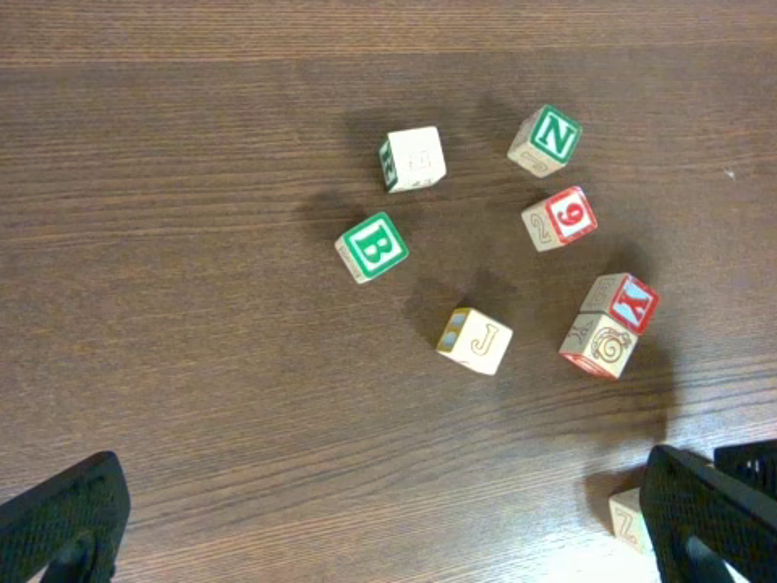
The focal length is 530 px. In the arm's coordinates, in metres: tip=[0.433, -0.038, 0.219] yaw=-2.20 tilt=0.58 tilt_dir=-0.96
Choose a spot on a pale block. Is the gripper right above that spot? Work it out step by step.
Pale block: at (475, 339)
Where the gripper would land: (309, 379)
Gap right in the picture: about 0.096 m
Gap up in the picture: about 0.025 m
Picture right, in the arm's axes = (cos(yaw), sin(yaw)) = (cos(-2.20), sin(-2.20)) = (-0.589, -0.808)
Picture up, in the arm's axes = (-sin(yaw), cos(yaw)) = (0.808, -0.589)
Move = gap right * picture right + gap up * picture up = 0.096 * (-0.589, -0.808) + 0.025 * (0.808, -0.589) = (-0.036, -0.092) m
New position = tip + move = (0.433, -0.038) + (-0.036, -0.092) = (0.397, -0.130) m
Distance to move = sqrt((-0.036)^2 + (-0.092)^2) = 0.099 m
Lined up (within 0.02 m)? 0.099 >= 0.02, so no
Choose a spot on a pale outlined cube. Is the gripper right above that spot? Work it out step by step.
Pale outlined cube: at (410, 151)
Where the gripper would land: (309, 379)
Gap right in the picture: about 0.055 m
Gap up in the picture: about 0.137 m
Picture right, in the arm's axes = (cos(yaw), sin(yaw)) = (cos(-2.20), sin(-2.20)) = (-0.589, -0.808)
Picture up, in the arm's axes = (-sin(yaw), cos(yaw)) = (0.808, -0.589)
Move = gap right * picture right + gap up * picture up = 0.055 * (-0.589, -0.808) + 0.137 * (0.808, -0.589) = (0.078, -0.125) m
New position = tip + move = (0.433, -0.038) + (0.078, -0.125) = (0.511, -0.163) m
Distance to move = sqrt(0.078^2 + (-0.125)^2) = 0.147 m
Lined up (within 0.02 m)? 0.147 >= 0.02, so no
